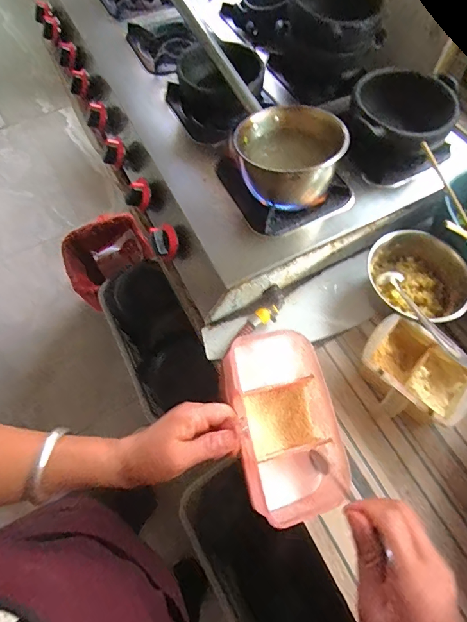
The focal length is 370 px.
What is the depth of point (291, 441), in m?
0.358
